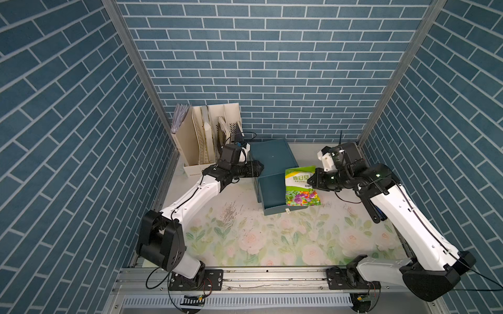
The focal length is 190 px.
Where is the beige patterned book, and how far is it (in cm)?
(224, 131), 98.6 cm
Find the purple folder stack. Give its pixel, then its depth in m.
(180, 112), 0.951 m
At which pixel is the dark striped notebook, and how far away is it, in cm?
(234, 127), 117.5 cm
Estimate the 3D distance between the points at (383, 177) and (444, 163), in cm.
45.6
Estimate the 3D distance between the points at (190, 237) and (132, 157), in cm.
43.6
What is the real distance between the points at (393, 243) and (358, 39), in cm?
90.0
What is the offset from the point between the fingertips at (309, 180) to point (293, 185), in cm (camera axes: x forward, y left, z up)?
0.3, 5.9, -2.0
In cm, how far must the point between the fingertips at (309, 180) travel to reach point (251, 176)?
21.6
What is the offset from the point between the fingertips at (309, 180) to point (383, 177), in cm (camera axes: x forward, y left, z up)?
-25.5, -11.4, 3.5
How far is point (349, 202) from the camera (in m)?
0.568
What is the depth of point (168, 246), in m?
0.426
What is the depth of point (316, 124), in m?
1.163
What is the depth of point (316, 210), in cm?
95.1
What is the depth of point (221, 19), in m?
0.758
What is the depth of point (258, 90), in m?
1.002
